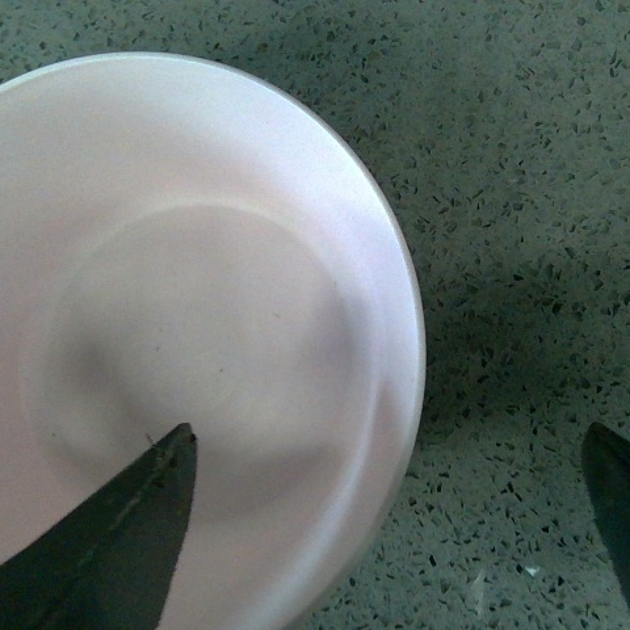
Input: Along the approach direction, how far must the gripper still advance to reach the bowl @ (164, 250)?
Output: Something like 56 millimetres.
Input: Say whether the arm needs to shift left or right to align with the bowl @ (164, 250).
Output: I'd say left.
